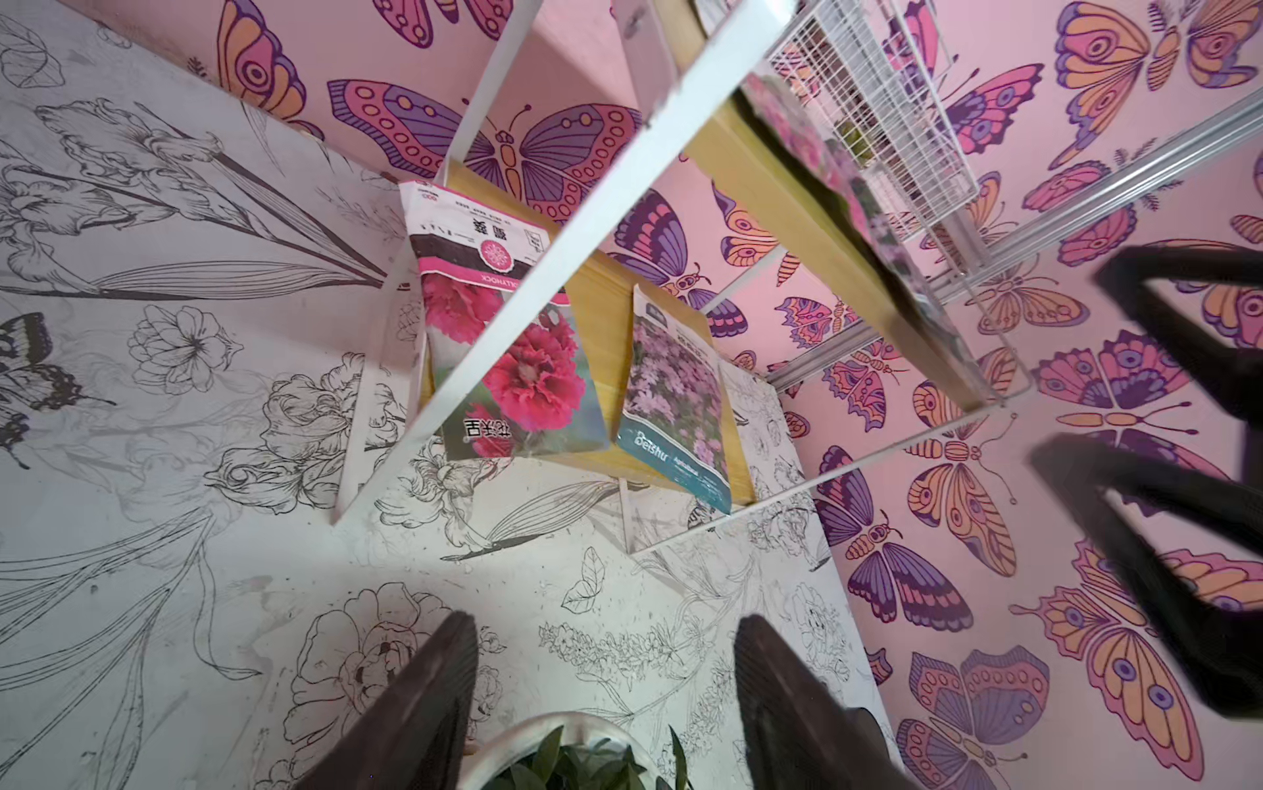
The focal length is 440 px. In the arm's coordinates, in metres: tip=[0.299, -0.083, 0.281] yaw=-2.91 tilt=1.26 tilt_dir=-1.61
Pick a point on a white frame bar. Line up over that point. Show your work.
White frame bar: at (734, 51)
Going straight down, the gripper lands at: (310, 726)
Error right in the image ~ -0.029 m, ignoring height (the point only appears right of the landing spot because of the viewpoint)
Error up in the image ~ 0.086 m
Image right, in the arm's axes = (cos(yaw), sin(yaw)) = (cos(-2.91), sin(-2.91)) = (-0.973, -0.230)
Image up, in the arm's axes = (-sin(yaw), cos(yaw)) = (0.230, -0.973)
Move = error right * image right + error up * image up = -0.029 * (-0.973, -0.230) + 0.086 * (0.230, -0.973) = (0.048, -0.077) m
Target = tip + move = (0.299, -0.083) + (0.048, -0.077) = (0.347, -0.160) m
Length of the move = sqrt(0.048**2 + (-0.077)**2) = 0.091 m
Lined up before the move (within 0.02 m)? 0.091 >= 0.02, so no
